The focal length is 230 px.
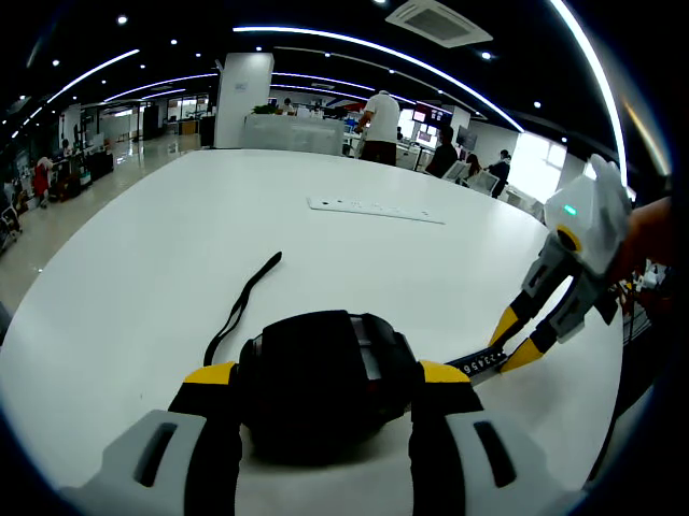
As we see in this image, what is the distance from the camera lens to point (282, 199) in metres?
0.392

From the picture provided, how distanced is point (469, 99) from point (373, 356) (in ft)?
21.515

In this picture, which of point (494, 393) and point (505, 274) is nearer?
point (494, 393)

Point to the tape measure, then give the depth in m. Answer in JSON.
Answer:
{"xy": [324, 360], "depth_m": 0.075}

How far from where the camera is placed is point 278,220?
0.320 meters

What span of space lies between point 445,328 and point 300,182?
1.417 ft

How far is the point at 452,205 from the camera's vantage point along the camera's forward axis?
0.633 m

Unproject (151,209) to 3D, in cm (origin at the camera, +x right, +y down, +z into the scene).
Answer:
(-32.4, -9.8, 29.0)

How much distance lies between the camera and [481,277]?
0.304 metres

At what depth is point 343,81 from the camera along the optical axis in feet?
15.562

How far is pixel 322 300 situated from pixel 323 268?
49 millimetres

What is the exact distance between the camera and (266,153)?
766mm

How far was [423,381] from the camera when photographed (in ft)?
0.272

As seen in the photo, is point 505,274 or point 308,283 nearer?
point 308,283

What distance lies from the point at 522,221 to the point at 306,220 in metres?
1.178

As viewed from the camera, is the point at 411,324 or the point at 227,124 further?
the point at 227,124

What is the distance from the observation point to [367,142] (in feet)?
8.171

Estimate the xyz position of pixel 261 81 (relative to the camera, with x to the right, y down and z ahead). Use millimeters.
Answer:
(-1763, -4301, 3785)
